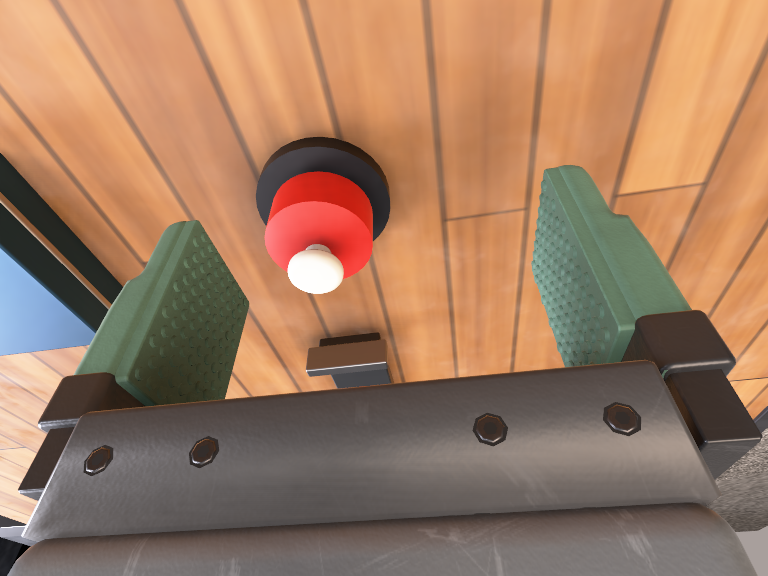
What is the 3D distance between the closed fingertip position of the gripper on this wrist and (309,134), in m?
0.16

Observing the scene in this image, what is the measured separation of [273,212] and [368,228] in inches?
2.23

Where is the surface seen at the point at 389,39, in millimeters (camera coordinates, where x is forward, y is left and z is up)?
(227, -3, 131)

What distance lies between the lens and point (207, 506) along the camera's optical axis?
6.0 cm

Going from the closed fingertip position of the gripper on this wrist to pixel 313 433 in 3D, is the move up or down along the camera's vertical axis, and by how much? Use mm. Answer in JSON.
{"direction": "down", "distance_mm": 35}

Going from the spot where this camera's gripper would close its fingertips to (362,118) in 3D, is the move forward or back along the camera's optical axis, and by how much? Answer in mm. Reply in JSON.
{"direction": "forward", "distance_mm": 127}

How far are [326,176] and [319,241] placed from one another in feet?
0.13

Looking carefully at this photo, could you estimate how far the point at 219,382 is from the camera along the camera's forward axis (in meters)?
0.12

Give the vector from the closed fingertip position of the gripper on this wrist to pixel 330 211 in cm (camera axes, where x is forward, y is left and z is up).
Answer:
(11.4, 2.8, 3.1)

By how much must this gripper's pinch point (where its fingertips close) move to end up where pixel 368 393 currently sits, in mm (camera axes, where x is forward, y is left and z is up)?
(-63, 0, -30)

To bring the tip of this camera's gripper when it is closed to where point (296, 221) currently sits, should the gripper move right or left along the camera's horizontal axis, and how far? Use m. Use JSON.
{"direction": "left", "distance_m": 0.048}

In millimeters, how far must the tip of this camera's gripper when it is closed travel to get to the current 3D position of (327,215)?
123

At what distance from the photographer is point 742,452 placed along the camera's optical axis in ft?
0.21

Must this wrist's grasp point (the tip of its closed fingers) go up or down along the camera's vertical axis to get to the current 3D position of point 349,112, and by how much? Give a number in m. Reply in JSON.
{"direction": "up", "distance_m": 0.091}

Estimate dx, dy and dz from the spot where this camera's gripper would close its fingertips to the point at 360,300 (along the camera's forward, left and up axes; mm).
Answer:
(250, 18, -24)

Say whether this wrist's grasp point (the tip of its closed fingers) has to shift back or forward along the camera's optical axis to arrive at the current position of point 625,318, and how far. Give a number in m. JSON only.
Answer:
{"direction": "back", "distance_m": 0.053}

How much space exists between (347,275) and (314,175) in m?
0.07

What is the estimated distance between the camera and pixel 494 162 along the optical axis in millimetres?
282

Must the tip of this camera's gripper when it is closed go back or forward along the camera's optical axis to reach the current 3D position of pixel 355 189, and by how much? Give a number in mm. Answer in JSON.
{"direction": "forward", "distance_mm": 134}

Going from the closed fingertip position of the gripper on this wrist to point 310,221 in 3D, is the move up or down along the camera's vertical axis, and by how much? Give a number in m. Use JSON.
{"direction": "up", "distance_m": 0.025}
